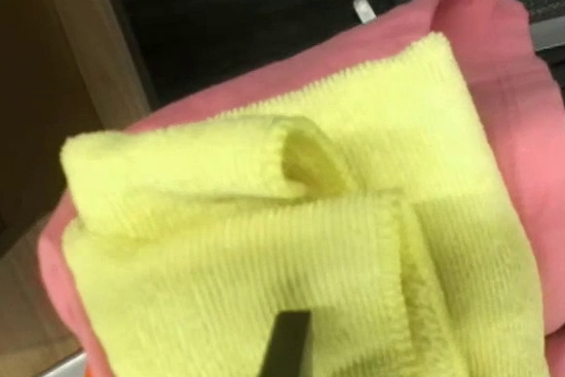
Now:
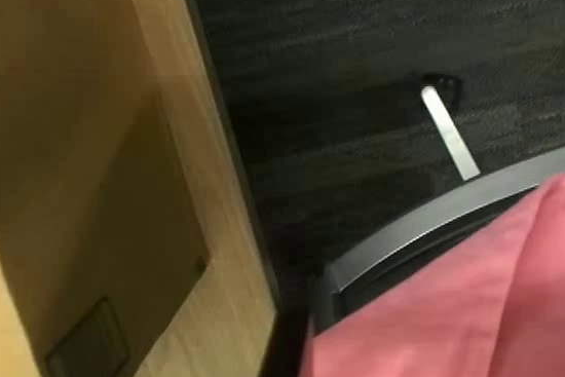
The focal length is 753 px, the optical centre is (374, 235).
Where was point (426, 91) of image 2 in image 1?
[359, 3]
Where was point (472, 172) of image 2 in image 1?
hidden
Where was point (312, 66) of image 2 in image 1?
out of view
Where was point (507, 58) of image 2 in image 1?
out of view
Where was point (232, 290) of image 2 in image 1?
hidden
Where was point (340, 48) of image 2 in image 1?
out of view
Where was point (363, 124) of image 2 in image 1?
[297, 41]
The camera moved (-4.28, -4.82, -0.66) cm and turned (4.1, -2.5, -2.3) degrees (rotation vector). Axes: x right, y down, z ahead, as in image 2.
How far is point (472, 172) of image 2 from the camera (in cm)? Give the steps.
Match in image 1: hidden, so can't triangulate
Depth ≈ 116.7 cm
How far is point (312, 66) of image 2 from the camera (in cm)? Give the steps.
Match in image 1: out of view, so can't triangulate
Depth ≈ 125.8 cm
